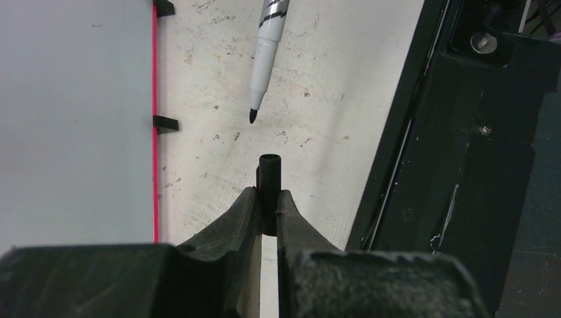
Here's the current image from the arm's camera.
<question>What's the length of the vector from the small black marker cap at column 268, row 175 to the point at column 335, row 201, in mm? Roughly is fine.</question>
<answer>It comes to 191mm.</answer>
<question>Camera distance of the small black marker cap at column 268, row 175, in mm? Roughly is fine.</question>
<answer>Roughly 139mm.</answer>
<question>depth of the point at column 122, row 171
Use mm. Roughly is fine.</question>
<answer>Its depth is about 278mm.</answer>
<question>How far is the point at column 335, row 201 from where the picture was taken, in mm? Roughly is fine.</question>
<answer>Around 315mm.</answer>
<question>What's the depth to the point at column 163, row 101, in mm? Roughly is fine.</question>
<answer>The depth is 348mm.</answer>
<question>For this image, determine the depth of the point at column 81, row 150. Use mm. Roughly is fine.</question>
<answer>Estimated at 247mm.</answer>
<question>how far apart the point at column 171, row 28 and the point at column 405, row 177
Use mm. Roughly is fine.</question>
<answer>Around 341mm, point to point.</answer>
